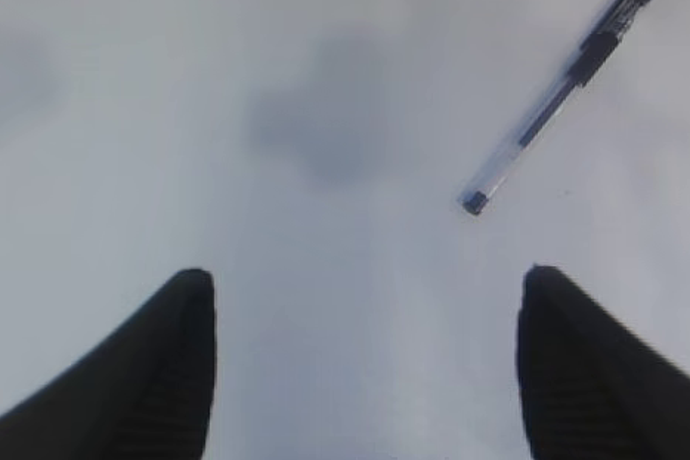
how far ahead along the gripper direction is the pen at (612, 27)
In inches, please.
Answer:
9.7
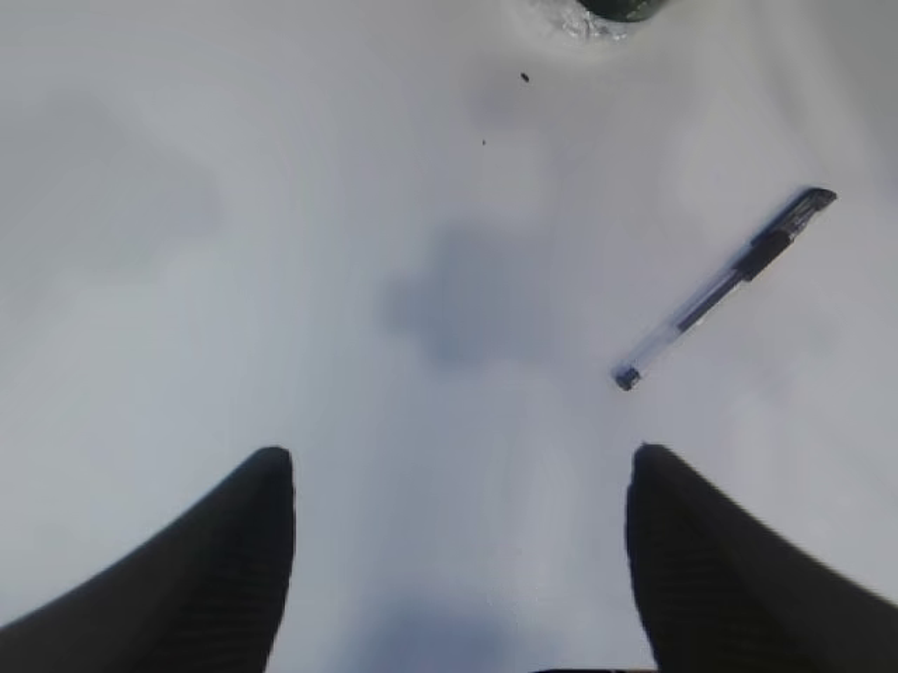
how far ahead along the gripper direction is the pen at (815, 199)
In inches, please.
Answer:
9.7
